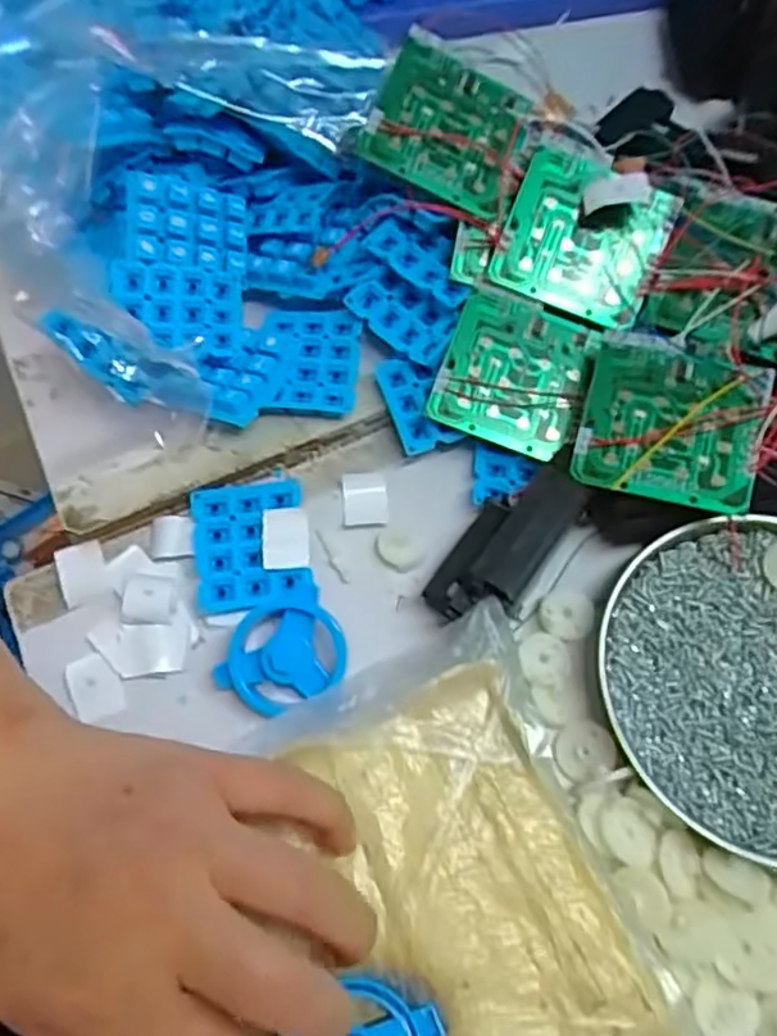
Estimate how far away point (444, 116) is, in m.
0.354
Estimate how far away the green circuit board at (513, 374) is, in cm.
35.7
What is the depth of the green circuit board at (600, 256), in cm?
35.8
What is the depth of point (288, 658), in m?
0.307
